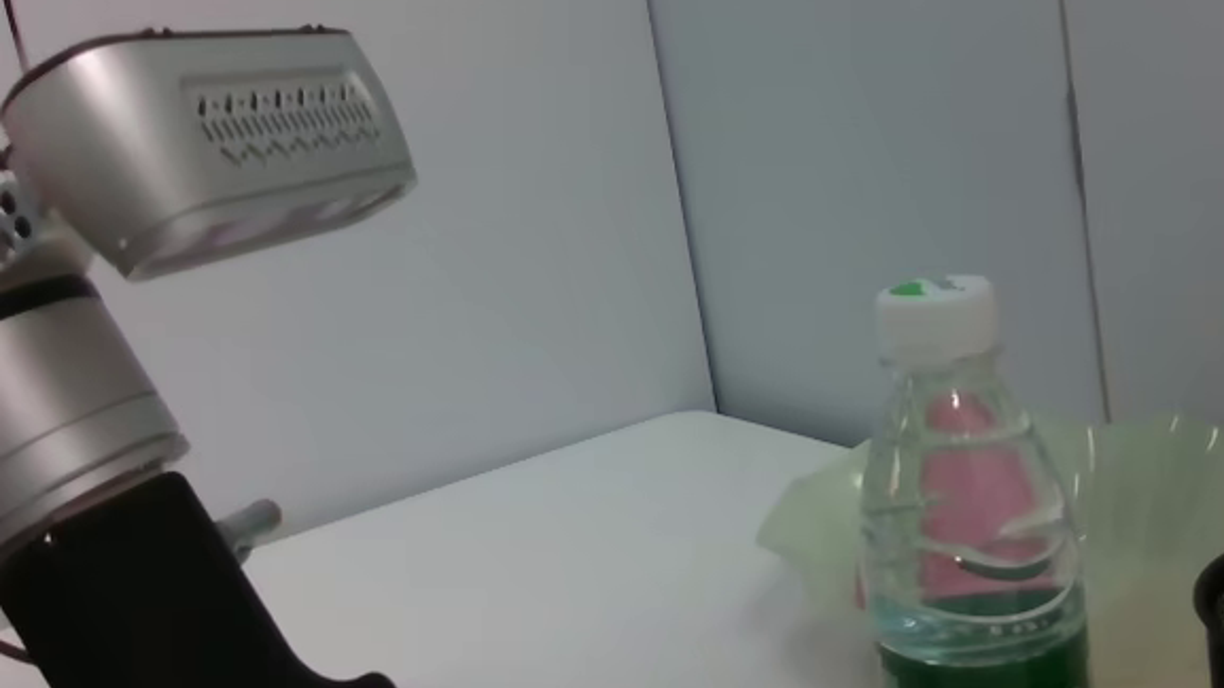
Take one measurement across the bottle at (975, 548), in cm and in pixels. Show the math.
Real size ≈ 5.8 cm
Edge pixels: (864, 560), (1075, 538)
Apparent size = sqrt((1075 - 864)^2 + (560 - 538)^2) = 212 px
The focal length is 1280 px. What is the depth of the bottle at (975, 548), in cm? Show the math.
Distance from the camera = focal length * real size / apparent size = 1280 * 5.8 / 212 = 35.0 cm
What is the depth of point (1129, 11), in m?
0.577
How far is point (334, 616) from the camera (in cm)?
68.8
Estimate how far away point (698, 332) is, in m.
1.005
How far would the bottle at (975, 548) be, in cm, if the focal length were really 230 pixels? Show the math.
Distance from the camera = focal length * real size / apparent size = 230 * 5.8 / 212 = 6.3 cm
